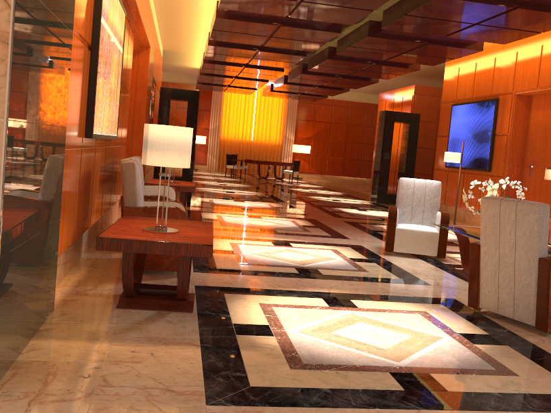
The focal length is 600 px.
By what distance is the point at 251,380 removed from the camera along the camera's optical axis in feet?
10.0

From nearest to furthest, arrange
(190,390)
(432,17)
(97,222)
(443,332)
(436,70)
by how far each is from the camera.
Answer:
(190,390), (443,332), (97,222), (432,17), (436,70)

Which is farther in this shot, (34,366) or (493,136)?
(493,136)

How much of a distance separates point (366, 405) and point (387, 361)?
679 mm

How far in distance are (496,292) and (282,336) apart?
1.89 metres

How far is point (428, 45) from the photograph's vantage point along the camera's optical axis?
34.8 ft

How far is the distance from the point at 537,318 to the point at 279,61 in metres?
10.8

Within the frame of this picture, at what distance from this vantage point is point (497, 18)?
27.3 ft

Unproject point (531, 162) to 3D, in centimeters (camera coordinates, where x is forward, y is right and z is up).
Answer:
(1125, 479, 82)

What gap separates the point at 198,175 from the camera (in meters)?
22.5

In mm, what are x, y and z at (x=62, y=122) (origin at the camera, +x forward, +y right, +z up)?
(3687, -1316, 516)

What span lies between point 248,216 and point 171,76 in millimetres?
17431

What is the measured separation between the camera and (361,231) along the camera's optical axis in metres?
9.68

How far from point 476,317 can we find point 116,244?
284 cm

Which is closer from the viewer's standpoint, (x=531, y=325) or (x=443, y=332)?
(x=443, y=332)

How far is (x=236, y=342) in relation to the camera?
143 inches

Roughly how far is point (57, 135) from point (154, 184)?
511 cm

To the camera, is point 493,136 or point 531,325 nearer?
point 531,325

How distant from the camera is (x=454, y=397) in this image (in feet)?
10.1

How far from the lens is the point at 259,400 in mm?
2831

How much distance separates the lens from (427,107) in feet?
59.4

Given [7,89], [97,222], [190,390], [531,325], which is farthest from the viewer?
[97,222]

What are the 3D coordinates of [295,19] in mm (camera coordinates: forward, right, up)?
(9976, 329, 3131)
